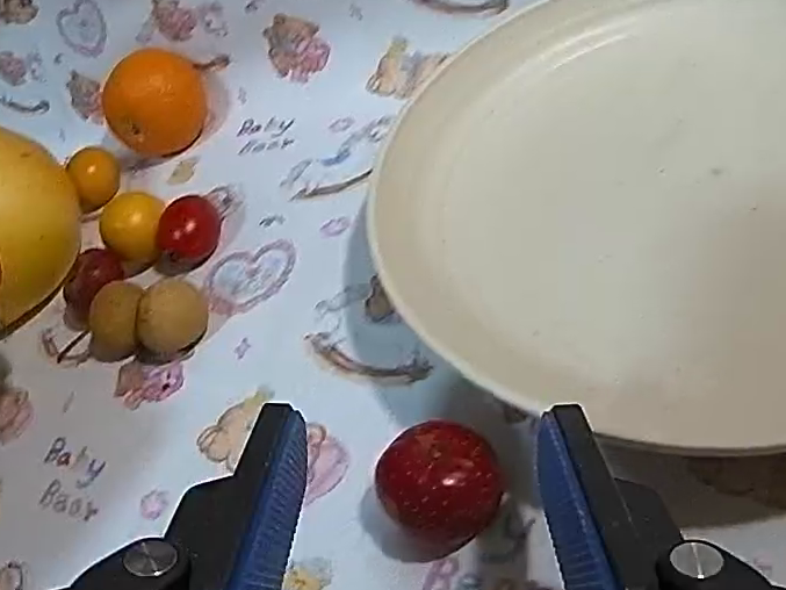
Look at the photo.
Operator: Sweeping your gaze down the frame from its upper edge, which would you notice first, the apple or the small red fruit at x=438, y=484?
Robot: The apple.
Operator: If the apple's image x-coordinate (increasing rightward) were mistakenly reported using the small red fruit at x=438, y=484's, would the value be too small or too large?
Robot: Too large.
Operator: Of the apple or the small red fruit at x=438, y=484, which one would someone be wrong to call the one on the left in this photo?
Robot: The small red fruit.
